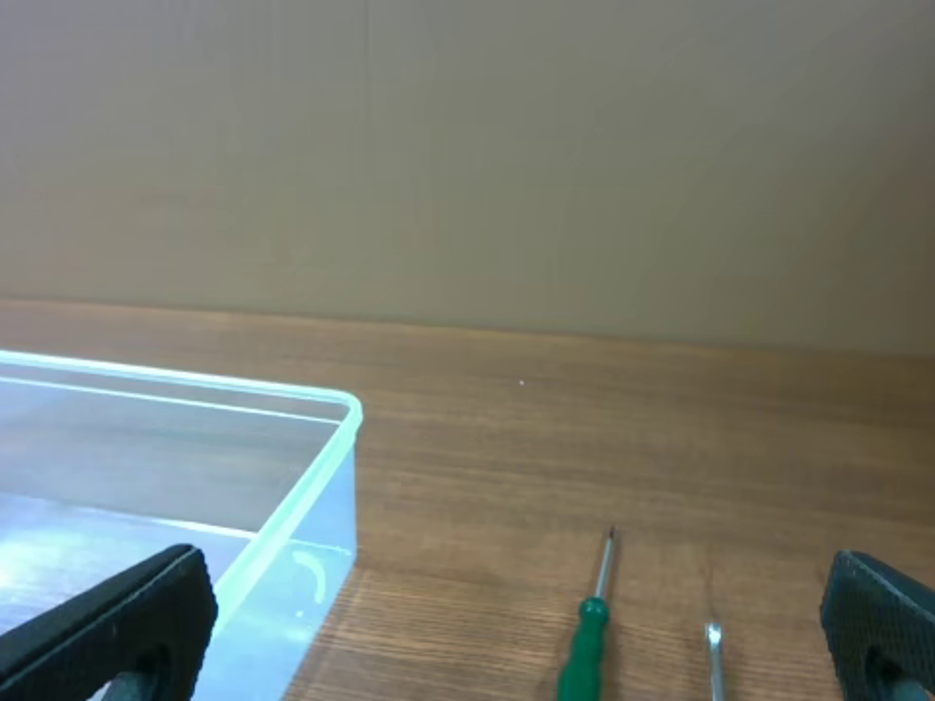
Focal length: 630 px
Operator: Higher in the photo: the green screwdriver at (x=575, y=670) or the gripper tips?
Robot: the gripper tips
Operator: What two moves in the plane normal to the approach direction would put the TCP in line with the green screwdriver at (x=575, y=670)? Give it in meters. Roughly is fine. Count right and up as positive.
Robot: (0.02, -0.18)
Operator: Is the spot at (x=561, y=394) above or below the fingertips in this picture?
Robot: above
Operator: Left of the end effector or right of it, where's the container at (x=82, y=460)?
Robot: left
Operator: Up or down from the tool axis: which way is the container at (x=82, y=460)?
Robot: down
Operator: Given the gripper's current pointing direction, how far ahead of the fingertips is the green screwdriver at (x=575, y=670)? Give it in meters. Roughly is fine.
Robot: 0.13
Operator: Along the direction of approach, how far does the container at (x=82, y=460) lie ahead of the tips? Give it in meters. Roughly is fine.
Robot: 0.23
